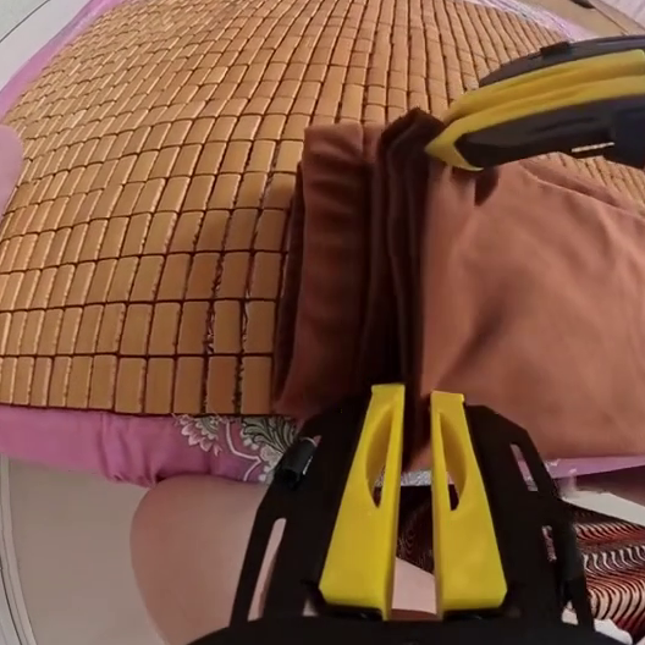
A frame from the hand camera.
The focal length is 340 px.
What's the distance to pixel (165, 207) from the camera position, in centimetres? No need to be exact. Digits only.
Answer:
32
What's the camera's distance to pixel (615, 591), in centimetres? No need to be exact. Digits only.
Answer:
18
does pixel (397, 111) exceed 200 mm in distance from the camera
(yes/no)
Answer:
yes
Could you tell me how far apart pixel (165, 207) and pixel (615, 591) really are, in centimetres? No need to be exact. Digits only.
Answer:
59
